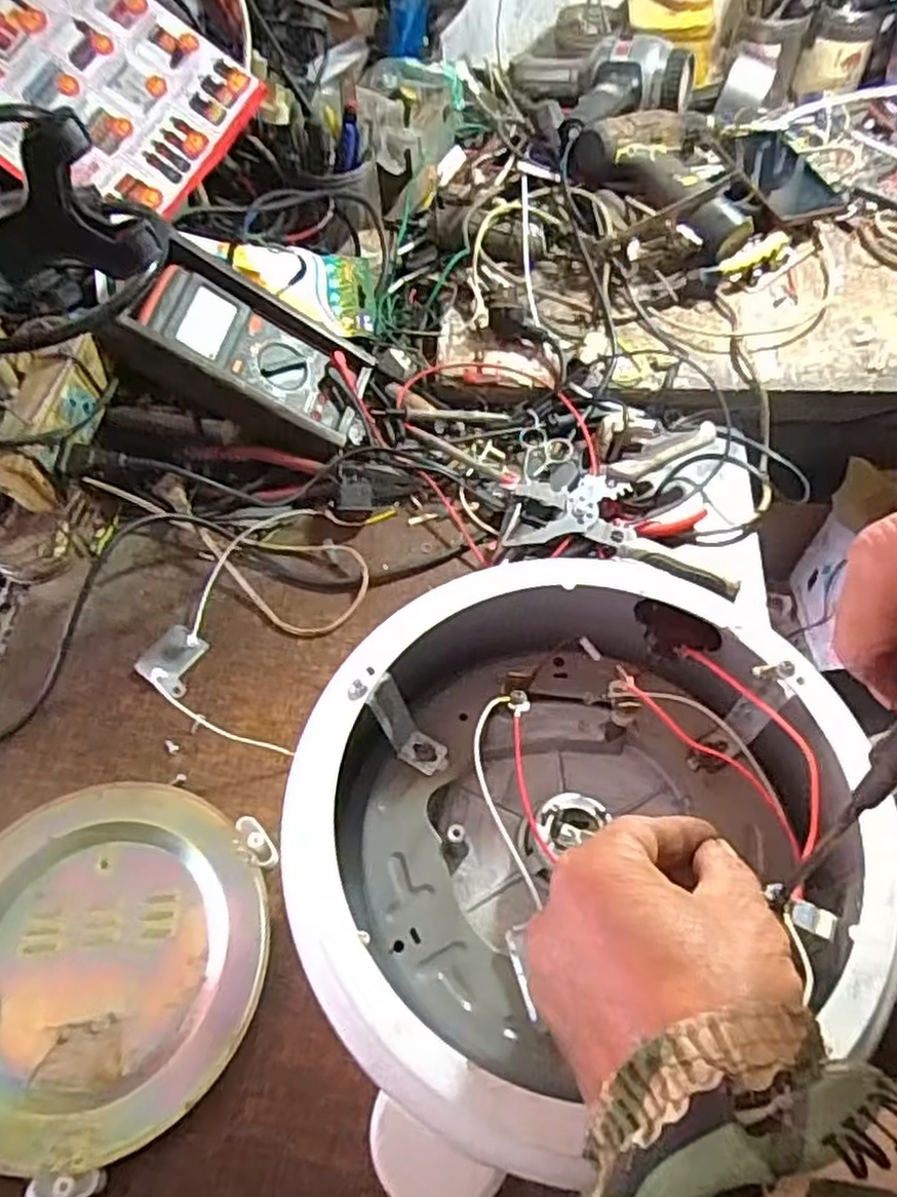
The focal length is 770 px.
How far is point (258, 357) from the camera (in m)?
0.61
